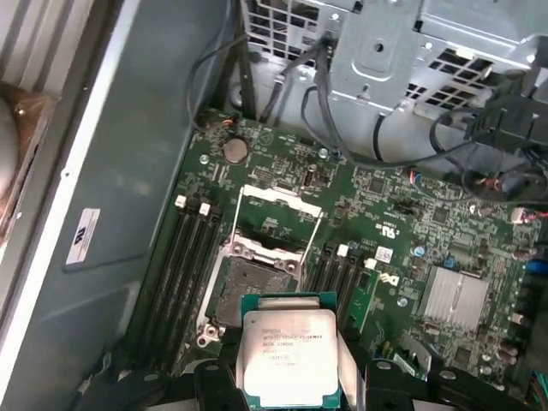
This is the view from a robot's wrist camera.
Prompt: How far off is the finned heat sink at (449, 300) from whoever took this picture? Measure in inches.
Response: 10.7 inches.

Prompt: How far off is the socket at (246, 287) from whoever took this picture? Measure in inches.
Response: 11.1 inches.

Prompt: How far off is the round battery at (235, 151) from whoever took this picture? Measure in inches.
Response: 11.2 inches.

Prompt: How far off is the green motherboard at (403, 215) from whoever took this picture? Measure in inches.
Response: 11.2 inches.

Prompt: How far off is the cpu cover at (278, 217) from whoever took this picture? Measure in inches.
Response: 11.3 inches.

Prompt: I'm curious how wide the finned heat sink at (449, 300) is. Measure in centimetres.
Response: 4.8 centimetres.

